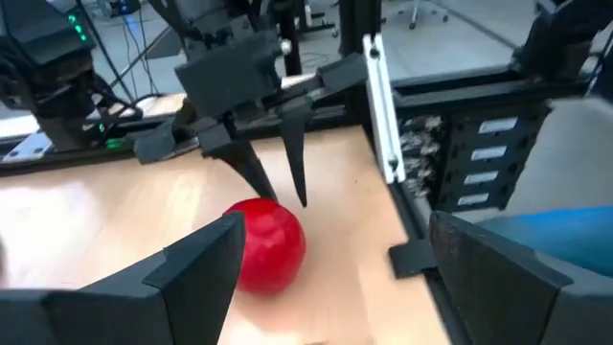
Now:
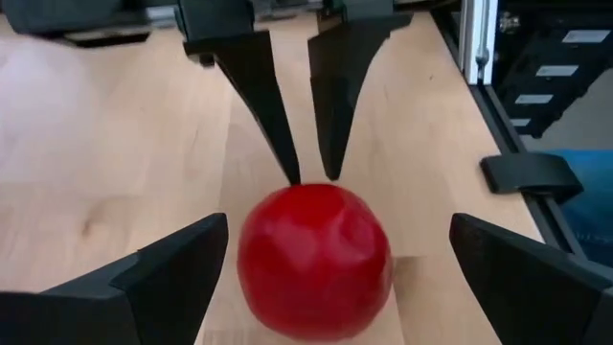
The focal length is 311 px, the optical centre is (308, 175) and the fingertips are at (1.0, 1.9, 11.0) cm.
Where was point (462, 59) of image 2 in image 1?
[380, 163]
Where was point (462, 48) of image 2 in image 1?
[378, 154]
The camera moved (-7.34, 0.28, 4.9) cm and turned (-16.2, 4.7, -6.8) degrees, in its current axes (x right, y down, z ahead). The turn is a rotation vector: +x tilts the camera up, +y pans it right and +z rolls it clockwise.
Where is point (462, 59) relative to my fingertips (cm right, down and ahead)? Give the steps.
Same point in image 1: (380, 163)
Lens distortion: small
Corrected for the turn = (380, 163) rotated by (16.2, -4.7, 6.8) degrees = (363, 80)
Shift in x = 363 - 462 = -99 px
Pixels from centre = 363 - 308 = 55 px
Depth = (focal length · move right - pixels from centre · move ahead) / shift = (311 · (-7.34) - 55 · 4.9) / (-99) = (-2282.74 - 269.5) / (-99) = -2552.24 / (-99) = 25.8 cm
Right of the camera = (x - centre x) · depth / focal length = (462 - 308) · 25.8 / 311 = 12.8 cm
Down from the camera = (y - centre y) · depth / focal length = (59 - 175) · 25.8 / 311 = -9.6 cm
Offset = (right, down, depth) - fingertips = (12.8, -9.6, 25.8) - (1.0, 1.9, 11.0) = (11.8, -11.5, 14.8) cm
Between the fingers? no
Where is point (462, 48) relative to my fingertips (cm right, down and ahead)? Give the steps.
Same point in image 1: (378, 154)
Lens distortion: small
Corrected for the turn = (378, 154) rotated by (16.2, -4.7, 6.8) degrees = (362, 70)
Shift in x = 362 - 462 = -100 px
Pixels from centre = 362 - 308 = 54 px
Depth = (focal length · move right - pixels from centre · move ahead) / shift = (311 · (-7.34) - 54 · 4.9) / (-100) = (-2282.74 - 264.6) / (-100) = -2547.34 / (-100) = 25.5 cm
Right of the camera ≈ 12.8 cm
Down from the camera ≈ -10.5 cm
Offset = (right, down, depth) - fingertips = (12.8, -10.5, 25.5) - (1.0, 1.9, 11.0) = (11.8, -12.4, 14.5) cm
Between the fingers? no
